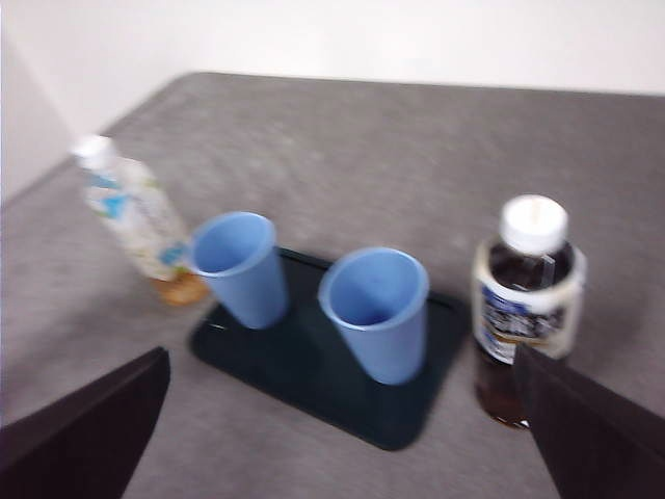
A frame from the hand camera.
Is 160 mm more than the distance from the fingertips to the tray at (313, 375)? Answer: no
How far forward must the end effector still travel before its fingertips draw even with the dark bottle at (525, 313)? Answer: 13.1 cm
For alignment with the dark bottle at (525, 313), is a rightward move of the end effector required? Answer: yes
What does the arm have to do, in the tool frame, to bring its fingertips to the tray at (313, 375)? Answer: left: 2.6 cm; down: 20.1 cm; forward: 26.6 cm
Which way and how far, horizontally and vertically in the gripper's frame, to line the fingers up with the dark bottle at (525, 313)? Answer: right: 10.4 cm; down: 5.9 cm
